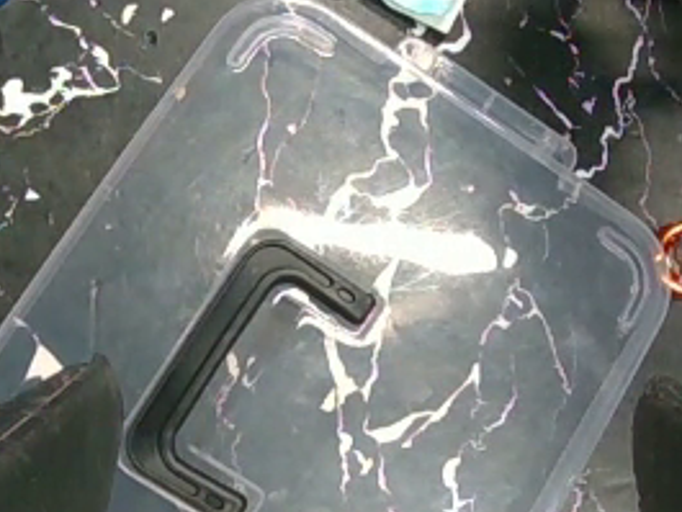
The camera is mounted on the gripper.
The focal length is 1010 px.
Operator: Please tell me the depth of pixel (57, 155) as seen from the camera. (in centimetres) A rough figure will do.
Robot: 31 centimetres
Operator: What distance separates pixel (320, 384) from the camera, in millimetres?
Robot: 317 millimetres
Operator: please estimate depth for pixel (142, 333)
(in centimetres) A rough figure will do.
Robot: 31 centimetres
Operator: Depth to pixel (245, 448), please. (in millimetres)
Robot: 312 millimetres
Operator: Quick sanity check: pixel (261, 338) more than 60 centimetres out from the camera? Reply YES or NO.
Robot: NO
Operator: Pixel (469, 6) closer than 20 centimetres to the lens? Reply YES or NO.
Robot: NO
